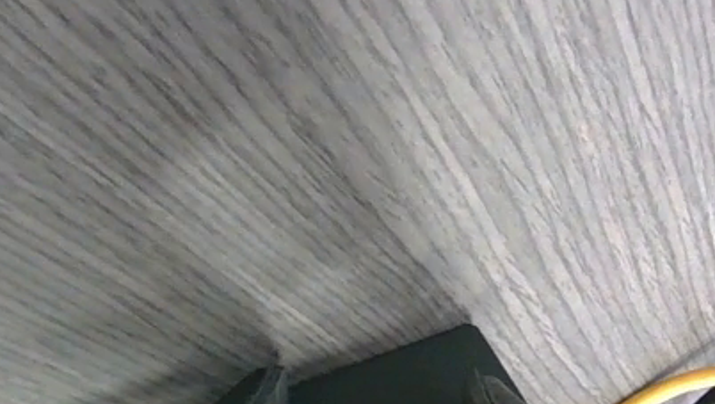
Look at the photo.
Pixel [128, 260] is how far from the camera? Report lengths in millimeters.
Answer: 118 mm.
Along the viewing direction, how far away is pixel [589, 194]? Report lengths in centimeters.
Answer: 15.3 cm.
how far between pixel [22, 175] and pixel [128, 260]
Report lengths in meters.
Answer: 0.022 m.
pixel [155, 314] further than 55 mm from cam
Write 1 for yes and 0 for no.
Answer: 1
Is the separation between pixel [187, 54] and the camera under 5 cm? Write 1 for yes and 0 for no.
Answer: 0
